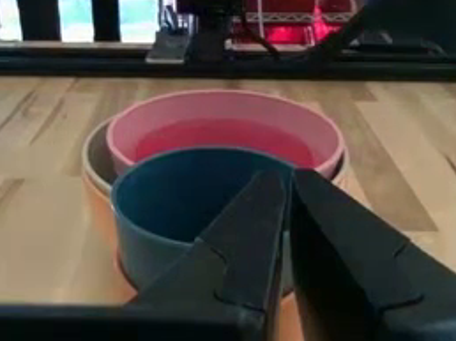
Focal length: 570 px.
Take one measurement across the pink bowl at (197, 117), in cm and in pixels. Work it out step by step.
Physical size ~ 15.0 cm
Edge pixels: (108, 130), (340, 134)
Apparent size = sqrt((340 - 108)**2 + (134 - 130)**2) = 232 px
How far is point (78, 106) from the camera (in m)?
0.65
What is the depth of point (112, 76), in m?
0.76
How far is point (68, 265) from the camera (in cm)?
38.0
